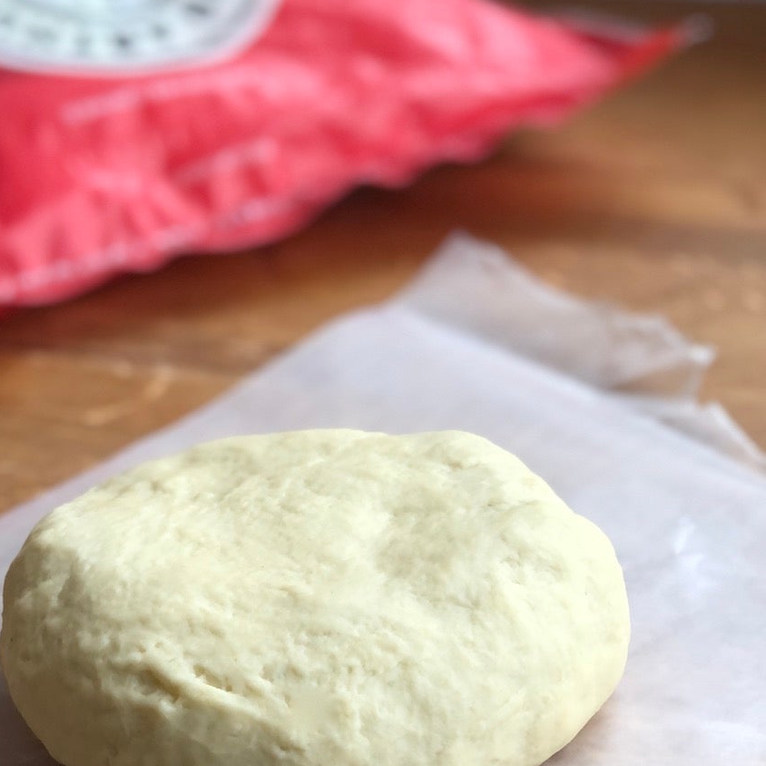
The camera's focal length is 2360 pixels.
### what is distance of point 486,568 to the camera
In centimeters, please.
46.8 centimeters

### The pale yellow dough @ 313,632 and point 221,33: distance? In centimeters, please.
23.5 centimeters

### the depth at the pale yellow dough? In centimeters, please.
45.9 centimeters

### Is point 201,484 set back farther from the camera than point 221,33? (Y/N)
N

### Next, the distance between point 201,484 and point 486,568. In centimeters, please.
6.6 centimeters

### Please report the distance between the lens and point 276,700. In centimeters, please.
45.1 centimeters

